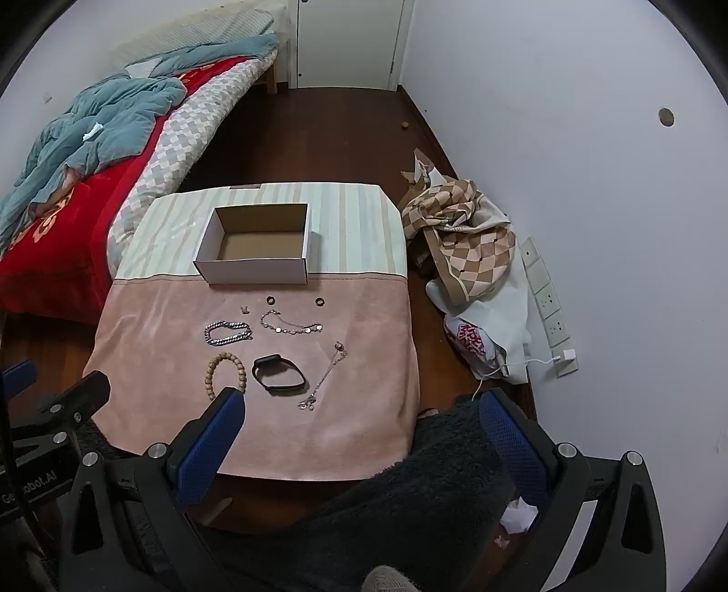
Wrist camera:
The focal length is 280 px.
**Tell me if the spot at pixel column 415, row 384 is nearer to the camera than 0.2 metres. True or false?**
False

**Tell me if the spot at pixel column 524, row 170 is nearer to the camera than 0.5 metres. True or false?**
False

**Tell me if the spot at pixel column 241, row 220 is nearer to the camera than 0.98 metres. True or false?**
True

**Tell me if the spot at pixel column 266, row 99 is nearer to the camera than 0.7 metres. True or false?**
False

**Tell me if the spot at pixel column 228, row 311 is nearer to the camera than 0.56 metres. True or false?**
True

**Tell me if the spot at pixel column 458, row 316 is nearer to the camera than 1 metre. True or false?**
True

